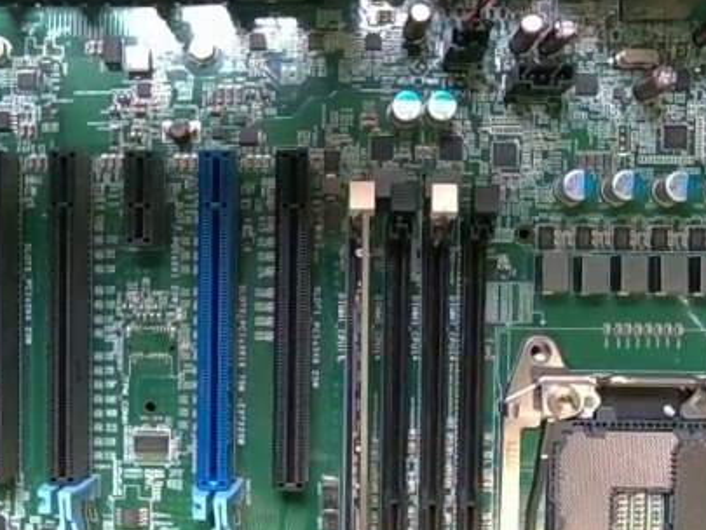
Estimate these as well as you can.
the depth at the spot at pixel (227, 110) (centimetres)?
19.1 cm, roughly.
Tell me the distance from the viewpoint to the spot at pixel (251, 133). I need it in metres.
Depth: 0.191 m.
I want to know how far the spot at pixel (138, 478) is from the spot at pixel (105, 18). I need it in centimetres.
The distance is about 12.9 cm.
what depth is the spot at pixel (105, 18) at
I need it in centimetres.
Roughly 19.1 cm.
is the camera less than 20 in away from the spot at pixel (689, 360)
Yes.
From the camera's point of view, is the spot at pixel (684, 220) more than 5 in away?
Yes.
